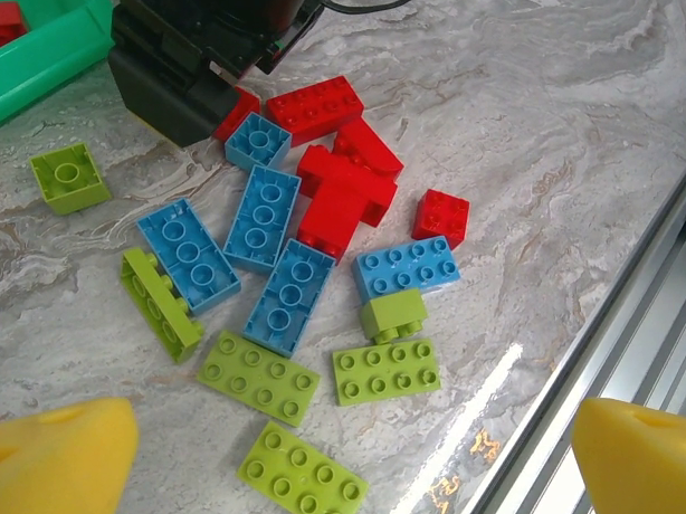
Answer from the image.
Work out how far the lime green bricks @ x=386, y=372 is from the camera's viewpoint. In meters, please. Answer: 0.263m
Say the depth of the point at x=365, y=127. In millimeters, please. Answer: 298mm
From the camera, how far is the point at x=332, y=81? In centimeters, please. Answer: 32.2cm
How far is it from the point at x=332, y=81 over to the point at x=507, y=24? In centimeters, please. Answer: 20.6cm
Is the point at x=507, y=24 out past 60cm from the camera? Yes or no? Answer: no
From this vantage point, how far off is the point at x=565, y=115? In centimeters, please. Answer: 38.0cm
